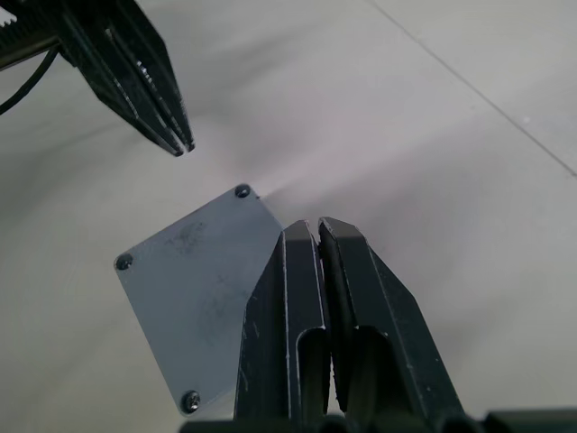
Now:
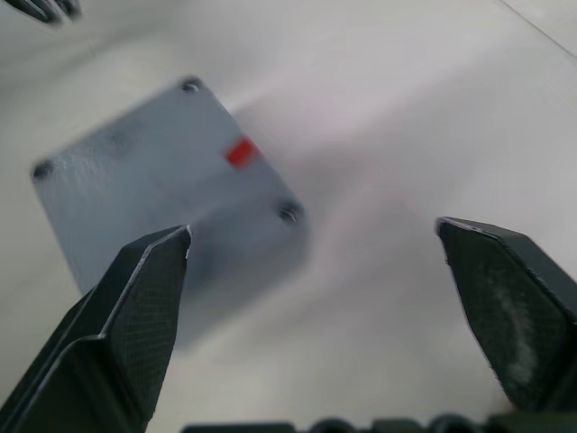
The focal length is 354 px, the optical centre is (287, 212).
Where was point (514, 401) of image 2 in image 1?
on the gripper
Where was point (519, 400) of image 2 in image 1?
on the gripper
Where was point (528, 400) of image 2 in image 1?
on the gripper
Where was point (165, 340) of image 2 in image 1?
on the gripper
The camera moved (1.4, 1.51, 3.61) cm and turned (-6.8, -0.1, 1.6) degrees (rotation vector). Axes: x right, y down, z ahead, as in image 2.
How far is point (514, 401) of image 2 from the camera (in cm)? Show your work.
Match in image 1: it moves with the camera, so can't triangulate
Estimated depth ≈ 6.9 cm
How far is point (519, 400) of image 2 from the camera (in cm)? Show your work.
Match in image 1: it moves with the camera, so can't triangulate
Estimated depth ≈ 6.7 cm
